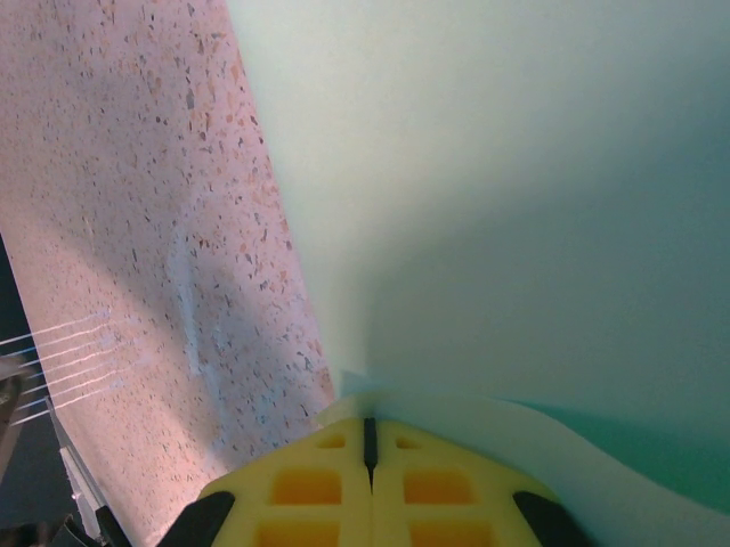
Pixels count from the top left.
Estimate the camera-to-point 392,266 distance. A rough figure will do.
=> Point 392,266 sits about 0.08 metres away.
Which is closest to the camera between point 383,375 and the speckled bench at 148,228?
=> Point 383,375 is the nearer one.
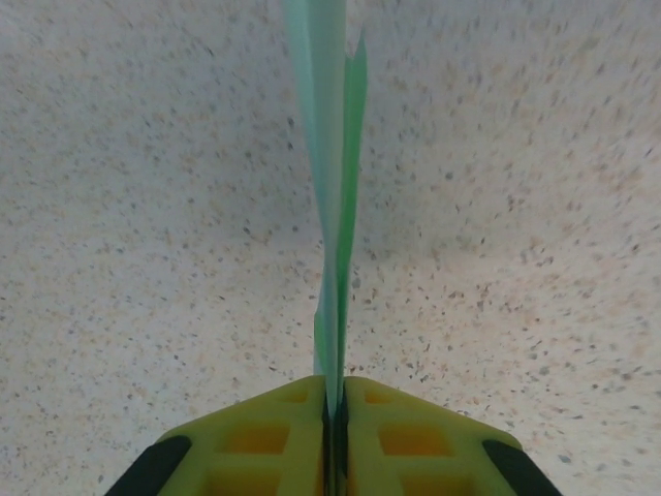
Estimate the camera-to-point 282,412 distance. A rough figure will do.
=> Point 282,412 sits about 0.07 metres away.
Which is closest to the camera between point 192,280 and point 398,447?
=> Point 398,447 is the nearer one.
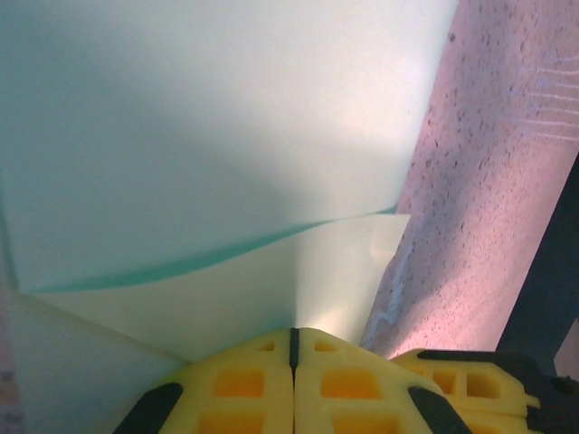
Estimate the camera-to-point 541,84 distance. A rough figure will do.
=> Point 541,84 sits about 0.20 metres away.
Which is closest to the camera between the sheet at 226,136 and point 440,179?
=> The sheet at 226,136 is the nearer one.
